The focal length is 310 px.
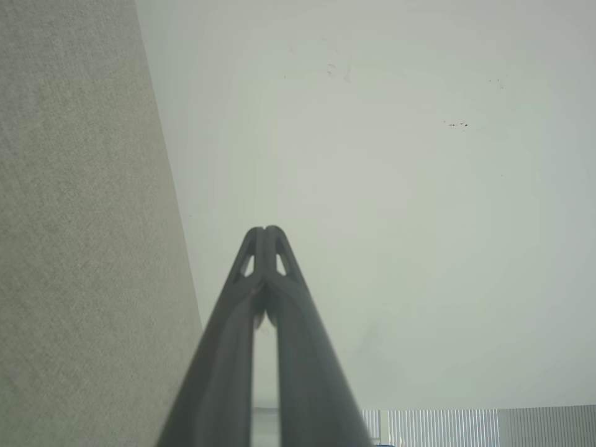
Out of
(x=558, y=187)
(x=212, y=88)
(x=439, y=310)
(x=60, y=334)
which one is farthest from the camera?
(x=439, y=310)

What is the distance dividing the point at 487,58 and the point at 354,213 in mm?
347

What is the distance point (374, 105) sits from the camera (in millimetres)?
541

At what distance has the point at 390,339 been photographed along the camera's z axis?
33.16 inches

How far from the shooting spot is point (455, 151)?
0.58 metres

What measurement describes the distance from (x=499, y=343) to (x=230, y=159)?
0.83m

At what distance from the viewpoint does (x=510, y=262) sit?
0.71 meters

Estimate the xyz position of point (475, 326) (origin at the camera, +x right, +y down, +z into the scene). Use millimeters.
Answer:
(454, 262, 814)

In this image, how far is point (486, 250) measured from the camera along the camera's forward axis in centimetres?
69.7

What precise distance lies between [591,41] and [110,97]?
2.314 feet

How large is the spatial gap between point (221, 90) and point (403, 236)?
0.47m

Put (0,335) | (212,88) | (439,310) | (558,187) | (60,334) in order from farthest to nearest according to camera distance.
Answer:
1. (439,310)
2. (558,187)
3. (212,88)
4. (60,334)
5. (0,335)

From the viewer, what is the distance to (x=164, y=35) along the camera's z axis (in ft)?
1.53

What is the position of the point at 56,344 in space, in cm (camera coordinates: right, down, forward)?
(-15.3, 7.7, 18.1)

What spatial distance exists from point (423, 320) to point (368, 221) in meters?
0.34

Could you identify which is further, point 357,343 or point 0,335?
point 357,343

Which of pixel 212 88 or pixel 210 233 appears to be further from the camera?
pixel 210 233

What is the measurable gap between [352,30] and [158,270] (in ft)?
1.50

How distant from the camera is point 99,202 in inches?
8.79

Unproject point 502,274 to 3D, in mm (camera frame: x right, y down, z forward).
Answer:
(468, 115, 729)

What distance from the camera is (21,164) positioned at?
0.498ft

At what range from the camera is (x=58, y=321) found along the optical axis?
0.600 feet

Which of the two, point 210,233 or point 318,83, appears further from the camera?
point 210,233
